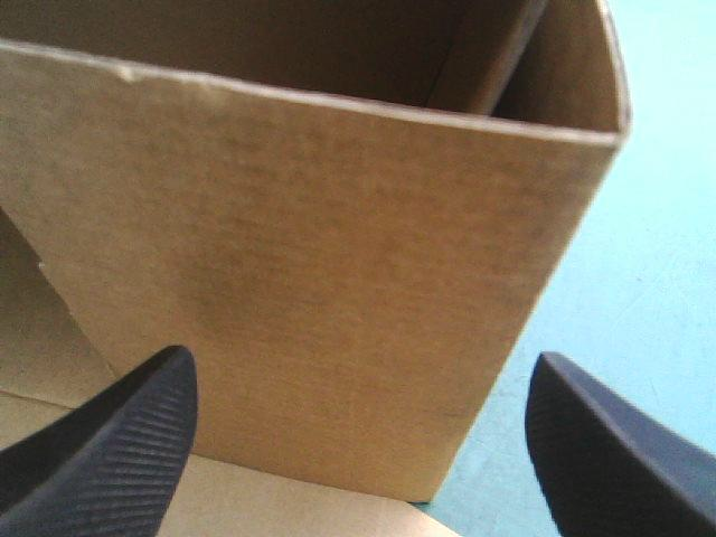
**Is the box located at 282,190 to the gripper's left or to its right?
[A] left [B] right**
A

